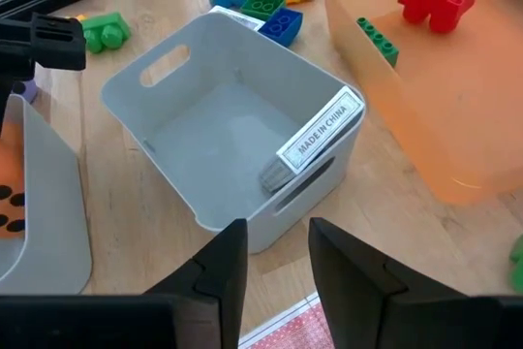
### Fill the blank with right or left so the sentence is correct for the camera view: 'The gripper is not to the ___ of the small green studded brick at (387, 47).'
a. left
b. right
b.

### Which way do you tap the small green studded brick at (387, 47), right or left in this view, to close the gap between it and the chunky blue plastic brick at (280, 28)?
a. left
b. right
a.

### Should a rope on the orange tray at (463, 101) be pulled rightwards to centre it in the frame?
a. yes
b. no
b.

